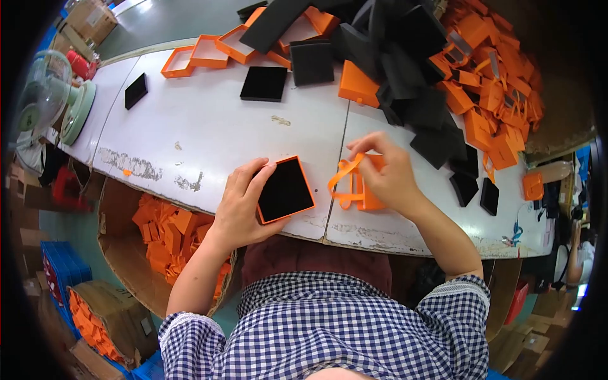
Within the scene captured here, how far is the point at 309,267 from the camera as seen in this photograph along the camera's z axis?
368 millimetres

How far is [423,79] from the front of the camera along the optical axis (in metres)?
0.289

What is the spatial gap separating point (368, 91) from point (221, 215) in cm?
35.3

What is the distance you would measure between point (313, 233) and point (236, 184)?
0.153 meters

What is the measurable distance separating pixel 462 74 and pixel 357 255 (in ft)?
1.745

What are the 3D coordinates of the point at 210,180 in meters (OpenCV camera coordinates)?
(-0.174, -0.009, 0.330)

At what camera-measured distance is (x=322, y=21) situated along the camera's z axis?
1.025 ft

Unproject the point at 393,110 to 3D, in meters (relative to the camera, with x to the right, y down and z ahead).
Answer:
(0.167, -0.140, 0.321)

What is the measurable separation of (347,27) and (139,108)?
1.691 feet

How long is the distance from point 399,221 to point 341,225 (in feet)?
0.387

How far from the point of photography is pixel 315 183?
0.340m

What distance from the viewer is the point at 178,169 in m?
0.327

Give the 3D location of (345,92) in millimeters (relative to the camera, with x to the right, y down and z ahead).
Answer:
(80, -183, 350)

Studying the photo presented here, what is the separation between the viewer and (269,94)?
384 millimetres

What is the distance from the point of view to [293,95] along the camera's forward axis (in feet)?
1.189

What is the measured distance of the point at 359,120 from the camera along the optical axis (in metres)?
0.366

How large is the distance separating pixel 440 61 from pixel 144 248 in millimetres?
1473

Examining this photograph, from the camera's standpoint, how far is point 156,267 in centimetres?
64.7
